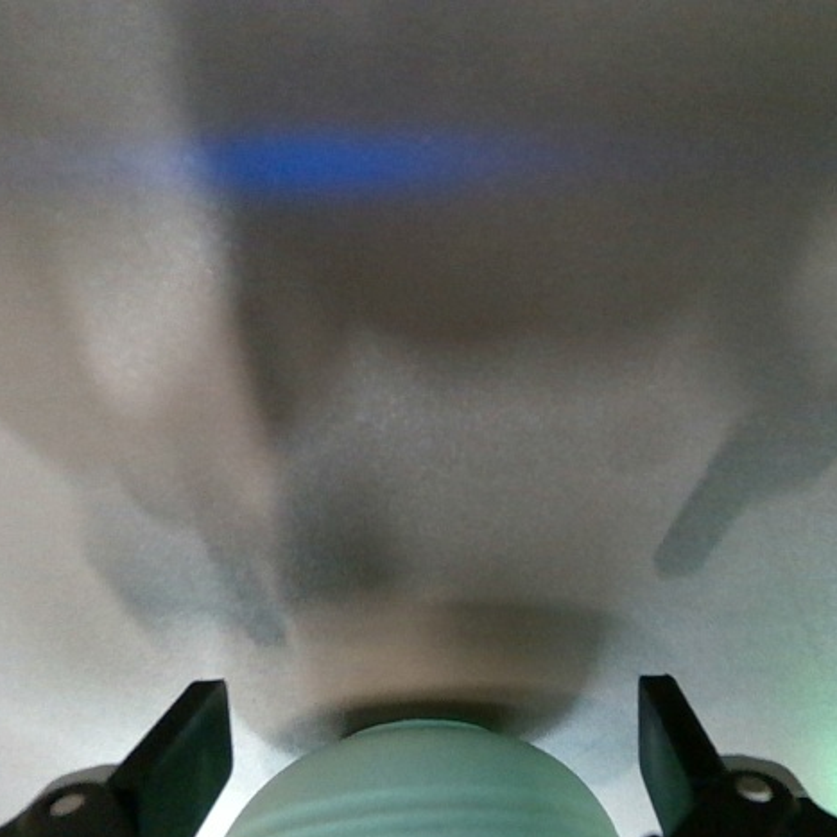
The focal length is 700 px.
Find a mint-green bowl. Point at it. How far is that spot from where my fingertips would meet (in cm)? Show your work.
Where the fingertips would meet: pixel (437, 685), depth ≈ 16.4 cm
Mint-green bowl: pixel (413, 789), depth ≈ 14.0 cm
Forward = object depth - fingertip depth = 14.0 - 16.4 = -2.4 cm
Right of the fingertips ≈ -0.3 cm
Down from the fingertips ≈ 1.3 cm
Distance = √(forward² + right² + down²) = √((-2.4)² + (-0.3)² + 1.3²) = 2.7 cm
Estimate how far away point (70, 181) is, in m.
0.081
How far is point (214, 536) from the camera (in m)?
0.136
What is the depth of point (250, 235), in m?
0.087
